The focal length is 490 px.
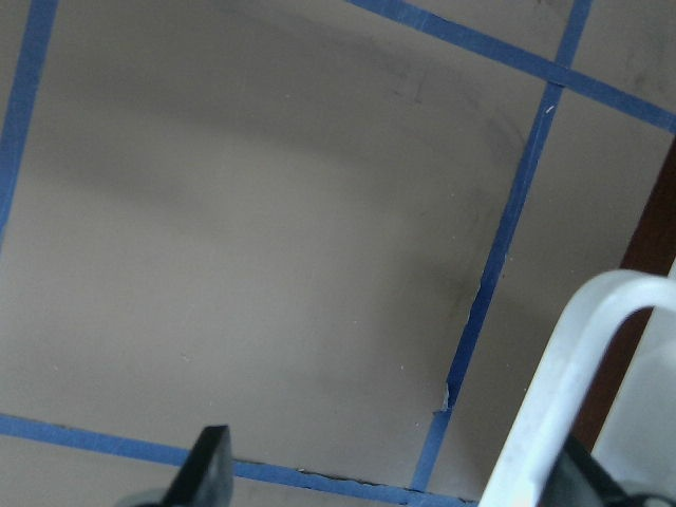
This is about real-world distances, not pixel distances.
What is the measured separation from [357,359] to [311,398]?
3.2 cm

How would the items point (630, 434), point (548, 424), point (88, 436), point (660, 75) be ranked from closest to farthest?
point (548, 424), point (630, 434), point (88, 436), point (660, 75)

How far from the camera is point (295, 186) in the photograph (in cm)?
23.8

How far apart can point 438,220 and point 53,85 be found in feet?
0.623

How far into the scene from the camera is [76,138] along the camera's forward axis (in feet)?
0.713

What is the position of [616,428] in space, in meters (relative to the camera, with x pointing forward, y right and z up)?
(0.220, 0.123, -0.081)

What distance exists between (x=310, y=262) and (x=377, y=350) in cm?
6.0

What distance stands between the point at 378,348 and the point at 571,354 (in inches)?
4.90

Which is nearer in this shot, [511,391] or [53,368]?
[53,368]

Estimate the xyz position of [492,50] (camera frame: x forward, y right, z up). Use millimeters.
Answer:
(245, 75, 101)

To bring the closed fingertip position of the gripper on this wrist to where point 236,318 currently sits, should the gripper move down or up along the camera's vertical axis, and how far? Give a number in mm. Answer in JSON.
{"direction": "up", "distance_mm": 26}

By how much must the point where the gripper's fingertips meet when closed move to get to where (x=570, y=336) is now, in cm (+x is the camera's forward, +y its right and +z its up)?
(-0.7, 6.0, 3.3)

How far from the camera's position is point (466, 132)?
0.818ft

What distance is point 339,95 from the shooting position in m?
0.235

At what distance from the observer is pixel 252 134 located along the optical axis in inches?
9.08

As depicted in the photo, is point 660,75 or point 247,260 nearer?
point 247,260

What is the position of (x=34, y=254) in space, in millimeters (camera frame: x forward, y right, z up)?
(222, -141, -2)

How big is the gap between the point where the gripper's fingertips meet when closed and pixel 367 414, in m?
0.109

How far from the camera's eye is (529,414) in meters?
0.148

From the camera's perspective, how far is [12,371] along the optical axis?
0.228m

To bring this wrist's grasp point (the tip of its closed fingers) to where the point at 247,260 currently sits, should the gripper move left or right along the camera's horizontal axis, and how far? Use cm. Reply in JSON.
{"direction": "left", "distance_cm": 5.8}

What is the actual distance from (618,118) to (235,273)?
0.219m

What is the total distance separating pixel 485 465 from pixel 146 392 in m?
0.193

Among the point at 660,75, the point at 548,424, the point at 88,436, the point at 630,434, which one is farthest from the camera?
the point at 660,75

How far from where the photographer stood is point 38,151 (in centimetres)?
21.5

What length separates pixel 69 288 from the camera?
22.7 cm

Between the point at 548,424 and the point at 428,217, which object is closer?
the point at 548,424
